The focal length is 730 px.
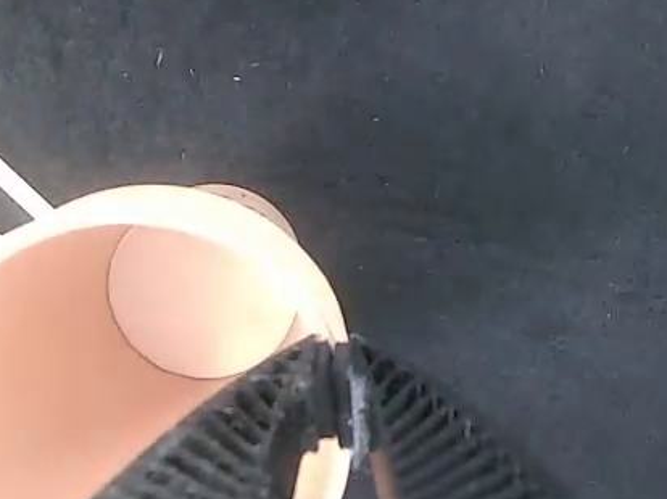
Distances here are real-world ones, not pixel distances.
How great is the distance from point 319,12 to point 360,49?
0.63 inches

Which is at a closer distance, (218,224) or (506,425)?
(218,224)

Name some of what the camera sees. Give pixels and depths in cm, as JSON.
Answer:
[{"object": "cup", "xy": [103, 396], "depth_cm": 18.5}]

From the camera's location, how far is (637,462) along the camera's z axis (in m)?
0.260

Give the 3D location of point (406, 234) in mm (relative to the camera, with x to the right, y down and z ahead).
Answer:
(24, -5, 235)

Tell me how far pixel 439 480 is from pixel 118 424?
0.359 feet

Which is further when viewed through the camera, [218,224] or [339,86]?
[339,86]

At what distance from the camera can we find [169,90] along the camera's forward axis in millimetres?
221

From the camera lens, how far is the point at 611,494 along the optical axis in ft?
0.866

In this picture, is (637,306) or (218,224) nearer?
(218,224)

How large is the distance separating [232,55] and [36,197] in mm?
74

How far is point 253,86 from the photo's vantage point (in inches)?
8.72

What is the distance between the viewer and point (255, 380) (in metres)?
0.120

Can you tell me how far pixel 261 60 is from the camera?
0.219 m

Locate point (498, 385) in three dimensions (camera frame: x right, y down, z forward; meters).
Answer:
(0.057, 0.047, 0.251)

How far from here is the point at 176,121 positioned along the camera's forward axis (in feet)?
0.734

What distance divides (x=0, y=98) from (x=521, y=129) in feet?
0.517

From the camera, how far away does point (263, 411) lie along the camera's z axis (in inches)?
4.39
